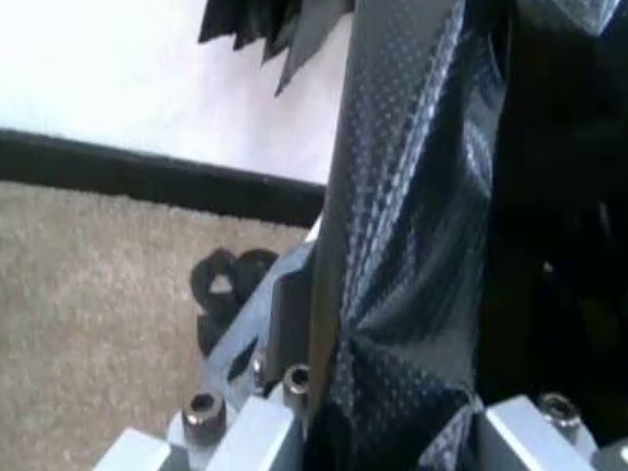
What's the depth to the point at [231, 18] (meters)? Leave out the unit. 0.348
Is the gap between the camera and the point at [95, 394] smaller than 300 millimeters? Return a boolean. False
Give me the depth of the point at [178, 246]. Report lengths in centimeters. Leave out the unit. 53.7
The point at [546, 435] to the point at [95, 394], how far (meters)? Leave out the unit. 0.434
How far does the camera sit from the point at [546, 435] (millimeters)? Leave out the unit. 78
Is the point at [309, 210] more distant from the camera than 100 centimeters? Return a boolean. False
